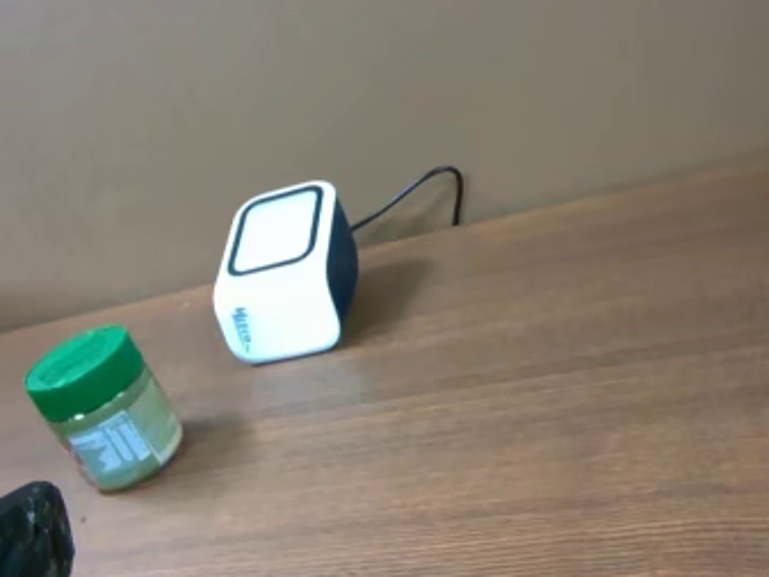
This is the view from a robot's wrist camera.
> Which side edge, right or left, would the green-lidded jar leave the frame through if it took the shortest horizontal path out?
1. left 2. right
1
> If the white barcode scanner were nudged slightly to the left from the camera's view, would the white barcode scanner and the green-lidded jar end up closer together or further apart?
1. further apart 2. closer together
2
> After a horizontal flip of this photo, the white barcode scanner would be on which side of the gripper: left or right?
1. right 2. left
1
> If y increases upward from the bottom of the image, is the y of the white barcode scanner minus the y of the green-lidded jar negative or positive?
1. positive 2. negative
1
